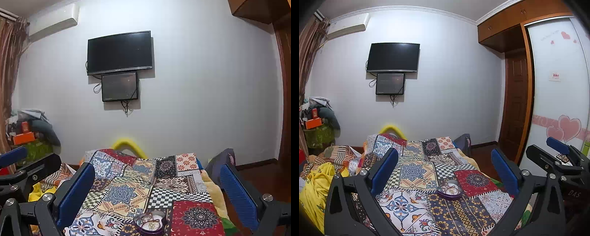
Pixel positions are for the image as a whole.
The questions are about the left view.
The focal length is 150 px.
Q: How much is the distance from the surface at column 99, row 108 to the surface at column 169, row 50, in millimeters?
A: I get 1002 millimeters.
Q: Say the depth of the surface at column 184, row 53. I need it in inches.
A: Close to 60.5 inches.
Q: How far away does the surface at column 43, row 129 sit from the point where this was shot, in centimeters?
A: Estimated at 153.9 centimeters.
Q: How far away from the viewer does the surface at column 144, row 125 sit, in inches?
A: About 65.6 inches.
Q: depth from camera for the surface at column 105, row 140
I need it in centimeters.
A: Close to 172.0 centimeters.
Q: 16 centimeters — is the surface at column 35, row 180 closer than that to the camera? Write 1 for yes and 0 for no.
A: 1
